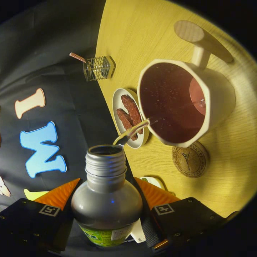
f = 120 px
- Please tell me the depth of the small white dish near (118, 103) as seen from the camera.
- I'd estimate 40.4 cm.
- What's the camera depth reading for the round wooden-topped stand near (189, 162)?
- It's about 17.7 cm away.
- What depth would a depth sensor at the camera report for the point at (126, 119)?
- 35.3 cm or so.
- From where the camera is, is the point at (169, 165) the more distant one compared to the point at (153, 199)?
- Yes
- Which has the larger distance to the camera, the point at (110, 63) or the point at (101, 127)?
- That would be the point at (101, 127).
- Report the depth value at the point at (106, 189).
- 7.6 cm from the camera.
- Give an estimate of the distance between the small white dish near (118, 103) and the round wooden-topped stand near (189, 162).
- About 31.5 cm, straight-line.
